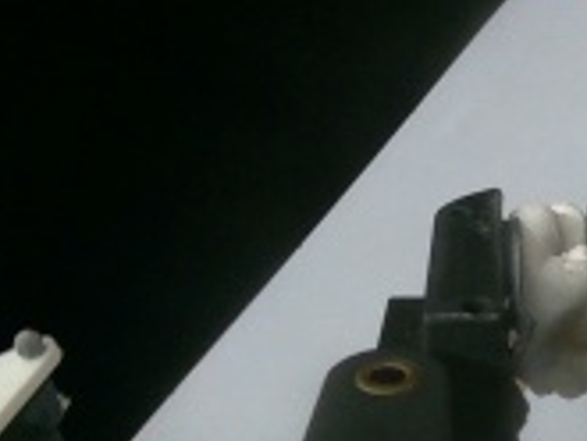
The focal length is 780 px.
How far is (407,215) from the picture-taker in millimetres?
473

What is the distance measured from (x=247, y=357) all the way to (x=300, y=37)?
0.644 metres

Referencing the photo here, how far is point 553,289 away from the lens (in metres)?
0.088

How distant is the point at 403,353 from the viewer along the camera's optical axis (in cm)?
7.3

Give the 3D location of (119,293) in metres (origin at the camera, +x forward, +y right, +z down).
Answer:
(1.093, -0.220, 0.096)

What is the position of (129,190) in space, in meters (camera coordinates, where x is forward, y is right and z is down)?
(1.058, -0.200, -0.039)

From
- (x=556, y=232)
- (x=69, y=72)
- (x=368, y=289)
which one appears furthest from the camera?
(x=69, y=72)

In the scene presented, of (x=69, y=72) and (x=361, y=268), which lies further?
(x=69, y=72)

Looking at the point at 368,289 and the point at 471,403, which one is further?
the point at 368,289

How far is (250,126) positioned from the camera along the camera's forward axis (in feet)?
3.516

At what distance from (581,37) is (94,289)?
787 millimetres

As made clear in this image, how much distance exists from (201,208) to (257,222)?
0.262 feet

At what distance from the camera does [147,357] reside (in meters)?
1.129

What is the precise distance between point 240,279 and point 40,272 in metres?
0.247

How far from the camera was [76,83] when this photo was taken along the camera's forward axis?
1.011 m

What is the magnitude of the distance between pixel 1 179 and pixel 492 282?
1.012 m

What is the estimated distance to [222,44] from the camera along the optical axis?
1.035 metres

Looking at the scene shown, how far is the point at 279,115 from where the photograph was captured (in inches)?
42.39

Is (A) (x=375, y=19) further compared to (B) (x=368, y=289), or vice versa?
(A) (x=375, y=19)

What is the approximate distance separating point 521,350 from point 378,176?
1.455 ft

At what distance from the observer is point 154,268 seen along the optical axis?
109.4cm

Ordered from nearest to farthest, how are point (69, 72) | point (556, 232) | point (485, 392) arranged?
1. point (485, 392)
2. point (556, 232)
3. point (69, 72)

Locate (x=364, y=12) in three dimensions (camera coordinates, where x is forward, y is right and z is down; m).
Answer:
(1.072, 0.100, -0.288)
